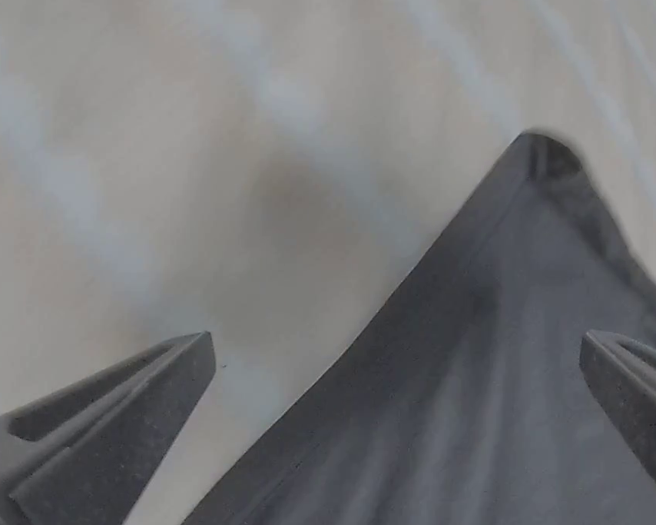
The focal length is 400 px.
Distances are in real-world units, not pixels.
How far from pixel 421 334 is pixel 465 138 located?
0.082 meters

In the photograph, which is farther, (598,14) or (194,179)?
(598,14)

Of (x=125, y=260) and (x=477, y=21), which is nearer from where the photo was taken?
(x=125, y=260)

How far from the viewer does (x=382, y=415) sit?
0.140m

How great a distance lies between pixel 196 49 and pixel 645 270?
25.5cm

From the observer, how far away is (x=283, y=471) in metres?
0.133

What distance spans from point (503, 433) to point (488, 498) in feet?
0.098

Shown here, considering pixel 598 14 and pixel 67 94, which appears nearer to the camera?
pixel 67 94

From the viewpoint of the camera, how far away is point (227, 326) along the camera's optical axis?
0.435 ft

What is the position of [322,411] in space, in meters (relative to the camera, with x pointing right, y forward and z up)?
(-0.003, 0.135, -0.049)

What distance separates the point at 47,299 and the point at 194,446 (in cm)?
6.5

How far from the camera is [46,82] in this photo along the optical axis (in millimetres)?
110

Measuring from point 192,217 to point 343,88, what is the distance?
71mm

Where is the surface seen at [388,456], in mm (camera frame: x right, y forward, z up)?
(19, 141, -70)

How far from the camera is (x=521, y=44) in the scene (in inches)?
6.47

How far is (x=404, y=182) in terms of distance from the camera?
0.148 meters

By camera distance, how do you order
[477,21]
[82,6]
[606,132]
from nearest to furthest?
[82,6]
[477,21]
[606,132]

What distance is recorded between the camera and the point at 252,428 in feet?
0.447

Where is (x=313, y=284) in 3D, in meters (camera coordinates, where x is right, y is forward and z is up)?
(-0.005, 0.140, -0.007)

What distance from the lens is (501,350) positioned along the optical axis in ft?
0.497

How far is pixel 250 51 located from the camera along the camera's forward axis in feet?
0.422

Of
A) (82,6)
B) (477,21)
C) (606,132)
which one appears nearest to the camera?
(82,6)

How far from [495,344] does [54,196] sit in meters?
0.162
